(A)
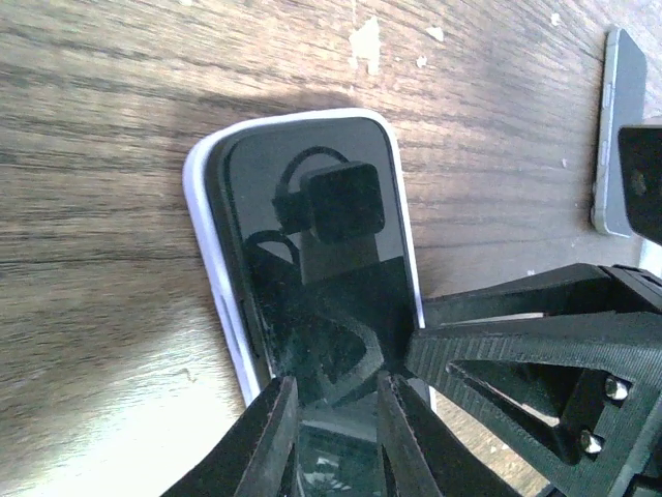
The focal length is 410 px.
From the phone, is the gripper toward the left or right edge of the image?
Left.
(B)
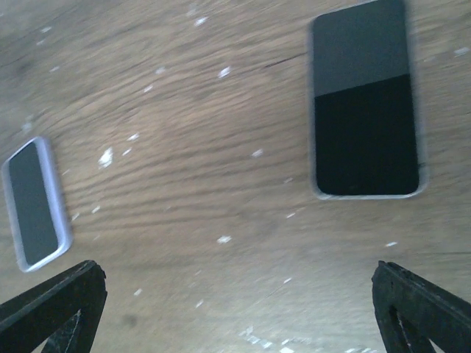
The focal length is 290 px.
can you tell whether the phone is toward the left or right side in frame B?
Left.
